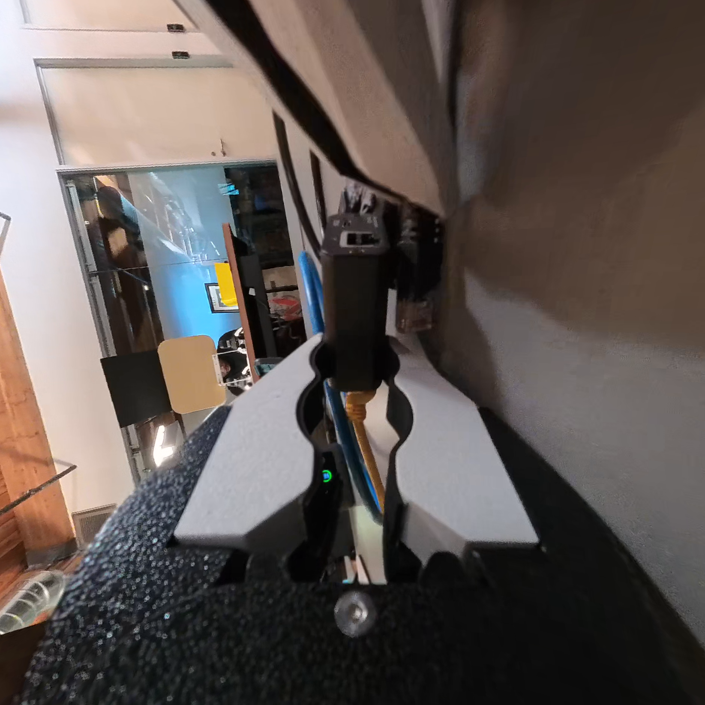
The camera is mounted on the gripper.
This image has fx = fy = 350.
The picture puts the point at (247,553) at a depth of 0.060 meters.
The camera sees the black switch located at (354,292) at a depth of 0.105 meters.
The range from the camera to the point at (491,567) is 0.056 meters.
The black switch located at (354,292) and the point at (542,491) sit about 0.070 meters from each other.
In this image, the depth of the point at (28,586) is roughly 2.292 meters.
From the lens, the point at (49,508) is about 3.266 meters away.
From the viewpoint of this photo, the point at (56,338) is 3.357 meters away.
